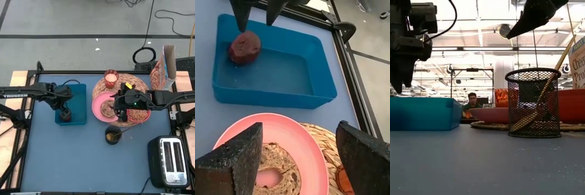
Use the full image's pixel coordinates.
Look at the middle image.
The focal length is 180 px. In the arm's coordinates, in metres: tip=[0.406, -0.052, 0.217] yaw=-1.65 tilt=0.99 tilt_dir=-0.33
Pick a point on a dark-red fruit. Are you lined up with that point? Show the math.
Dark-red fruit: at (244, 48)
Going straight down, the gripper lands at: (239, 180)
Gap right in the picture ≈ -0.031 m (as if seen from straight overhead; perspective puts the point's pixel right of the landing spot)
Gap up in the picture ≈ 0.239 m
Picture right, in the arm's axes = (cos(yaw), sin(yaw)) = (cos(-1.65), sin(-1.65)) = (-0.079, -0.997)
Picture up, in the arm's axes = (-sin(yaw), cos(yaw)) = (0.997, -0.079)
Move = gap right × picture right + gap up × picture up = -0.031 × (-0.079, -0.997) + 0.239 × (0.997, -0.079) = (0.241, 0.012) m
Target = tip + move = (0.406, -0.052) + (0.241, 0.012) = (0.647, -0.040) m
Length of the move = √(0.241² + 0.012²) = 0.241 m
Lined up (within 0.02 m)? 0.241 ≥ 0.02, so no
